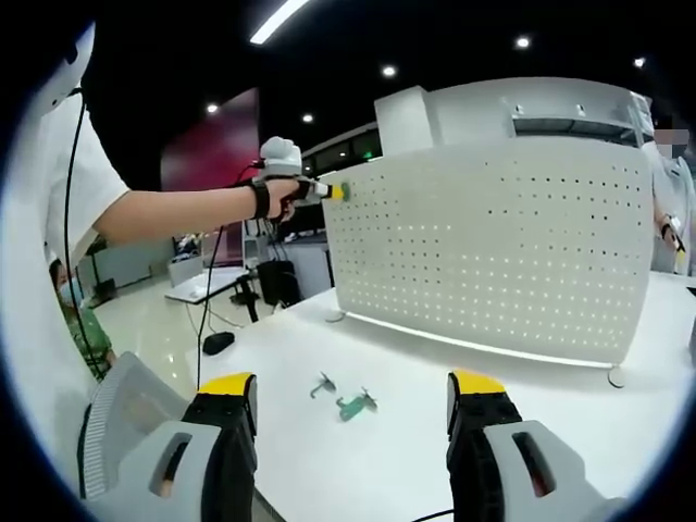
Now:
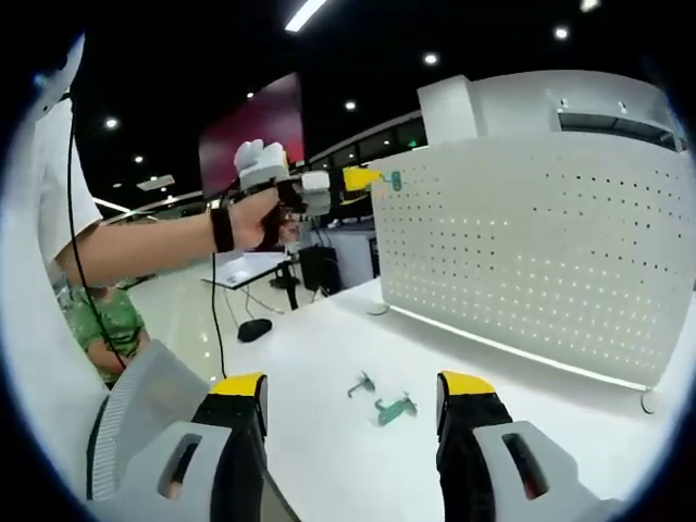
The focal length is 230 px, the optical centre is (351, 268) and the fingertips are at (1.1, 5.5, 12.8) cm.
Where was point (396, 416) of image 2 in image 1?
[357, 411]
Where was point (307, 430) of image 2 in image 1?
[275, 430]
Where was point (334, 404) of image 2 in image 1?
[299, 404]
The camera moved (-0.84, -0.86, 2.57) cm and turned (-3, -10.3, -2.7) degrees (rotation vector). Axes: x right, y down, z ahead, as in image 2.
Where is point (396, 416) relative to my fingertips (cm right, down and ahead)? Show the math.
In image 1: (357, 411)
Lens distortion: too large to triangulate
Estimated depth ~ 26.5 cm
Right of the camera ~ 6.1 cm
Down from the camera ~ 20.4 cm
From the fingertips = (right, down, depth) - fingertips = (6.1, 20.4, 26.5) - (1.1, 5.5, 12.8) = (5.0, 14.9, 13.7) cm
Between the fingers? no
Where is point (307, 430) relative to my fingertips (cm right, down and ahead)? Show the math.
In image 1: (275, 430)
Lens distortion: too large to triangulate
Estimated depth ~ 25.8 cm
Right of the camera ~ -6.2 cm
Down from the camera ~ 22.6 cm
From the fingertips = (right, down, depth) - fingertips = (-6.2, 22.6, 25.8) - (1.1, 5.5, 12.8) = (-7.3, 17.1, 13.0) cm
Between the fingers? no
